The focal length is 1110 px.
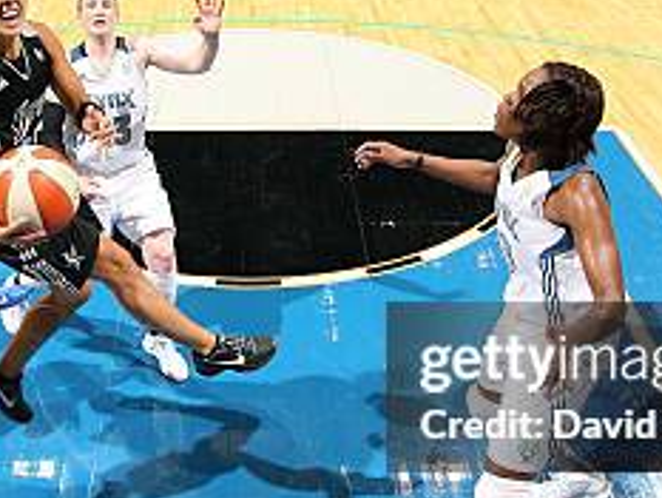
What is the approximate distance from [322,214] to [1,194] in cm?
280

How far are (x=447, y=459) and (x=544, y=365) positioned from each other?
132cm

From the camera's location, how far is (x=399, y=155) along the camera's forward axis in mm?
3862

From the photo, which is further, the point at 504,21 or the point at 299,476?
the point at 504,21

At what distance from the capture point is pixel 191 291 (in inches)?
215

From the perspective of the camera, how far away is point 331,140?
708 centimetres

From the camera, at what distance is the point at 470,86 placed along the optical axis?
805cm

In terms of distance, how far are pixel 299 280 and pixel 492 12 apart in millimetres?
4946

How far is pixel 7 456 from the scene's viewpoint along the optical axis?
4.35 metres

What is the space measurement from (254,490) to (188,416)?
1.75 ft

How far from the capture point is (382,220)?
6164 millimetres

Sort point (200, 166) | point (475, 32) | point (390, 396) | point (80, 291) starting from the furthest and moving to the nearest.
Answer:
point (475, 32) > point (200, 166) > point (390, 396) > point (80, 291)

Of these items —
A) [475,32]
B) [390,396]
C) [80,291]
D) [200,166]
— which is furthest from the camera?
[475,32]

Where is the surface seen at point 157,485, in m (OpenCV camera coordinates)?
(-0.67, 0.90, 4.25)

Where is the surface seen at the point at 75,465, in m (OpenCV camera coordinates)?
(-1.01, 0.85, 4.32)

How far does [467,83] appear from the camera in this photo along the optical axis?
8097 millimetres

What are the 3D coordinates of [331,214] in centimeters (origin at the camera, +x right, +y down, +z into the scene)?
(-1, -19, 620)

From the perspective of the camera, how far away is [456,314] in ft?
17.7

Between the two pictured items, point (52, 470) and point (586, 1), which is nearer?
point (52, 470)

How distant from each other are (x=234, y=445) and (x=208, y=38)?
167cm

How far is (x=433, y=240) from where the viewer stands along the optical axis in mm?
5998

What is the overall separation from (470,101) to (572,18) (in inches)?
92.5

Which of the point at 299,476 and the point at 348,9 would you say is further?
the point at 348,9
